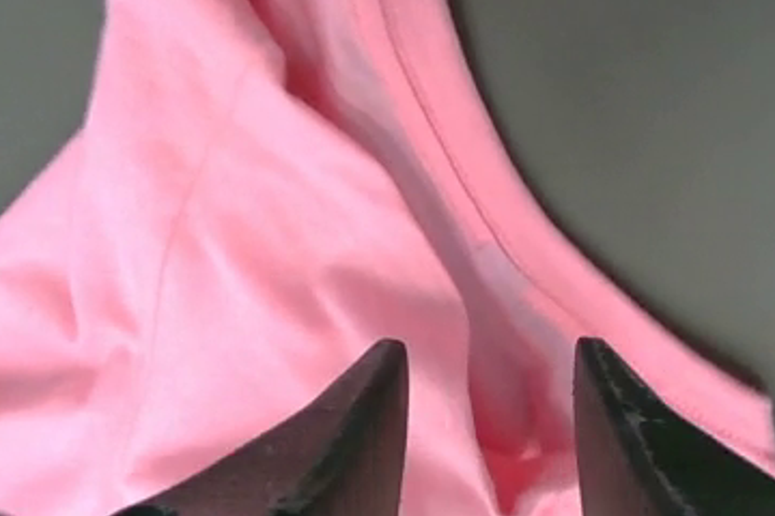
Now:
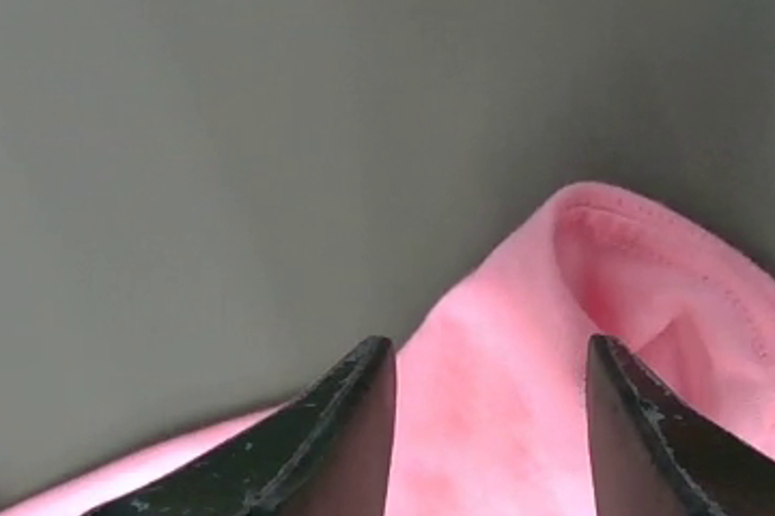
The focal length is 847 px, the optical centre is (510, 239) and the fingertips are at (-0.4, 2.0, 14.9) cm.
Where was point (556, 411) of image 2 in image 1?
[223, 60]
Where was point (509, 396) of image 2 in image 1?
[184, 56]
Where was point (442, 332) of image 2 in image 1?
[117, 17]
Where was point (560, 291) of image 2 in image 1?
out of view
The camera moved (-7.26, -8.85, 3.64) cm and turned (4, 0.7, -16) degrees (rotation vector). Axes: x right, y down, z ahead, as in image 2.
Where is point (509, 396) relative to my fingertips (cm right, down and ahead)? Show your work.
Same point in image 1: (184, 56)
Lens distortion: small
With the camera's turn undone = (184, 56) rotated by (-4, -0.7, 16) degrees = (232, 33)
Shift in y = 33 - 396 = -363 px
Pixels from centre = 33 - 239 = -206 px
Depth = (focal length * move down - pixels from centre * move ahead) / shift = (847 * (-8.85) - (-206) * 3.64) / (-363) = (-7495.95 - (-749.84)) / (-363) = -6746.11 / (-363) = 18.6 cm
Right of the camera = (x - centre x) * depth / focal length = (509 - 510) * 18.6 / 847 = 0.0 cm
Down from the camera = (y - centre y) * depth / focal length = (396 - 239) * 18.6 / 847 = 3.4 cm
From the fingertips = (right, down, depth) - fingertips = (0.0, 3.4, 18.6) - (-0.4, 2.0, 14.9) = (0.4, 1.4, 3.7) cm
Would the fingertips close on that exact spot? no
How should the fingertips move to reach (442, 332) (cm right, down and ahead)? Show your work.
Same point in image 1: (117, 17)
Lens distortion: small
With the camera's turn undone = (117, 17) rotated by (-4, -0.7, 16) degrees = (180, -22)
Shift in y = -22 - 332 = -354 px
Pixels from centre = -22 - 239 = -261 px
Depth = (focal length * move down - pixels from centre * move ahead) / shift = (847 * (-8.85) - (-261) * 3.64) / (-354) = (-7495.95 - (-950.04)) / (-354) = -6545.91 / (-354) = 18.5 cm
Right of the camera = (x - centre x) * depth / focal length = (442 - 510) * 18.5 / 847 = -1.5 cm
Down from the camera = (y - centre y) * depth / focal length = (332 - 239) * 18.5 / 847 = 2.0 cm
From the fingertips = (right, down, depth) - fingertips = (-1.5, 2.0, 18.5) - (-0.4, 2.0, 14.9) = (-1.1, 0.0, 3.6) cm
Would the fingertips close on that exact spot? no
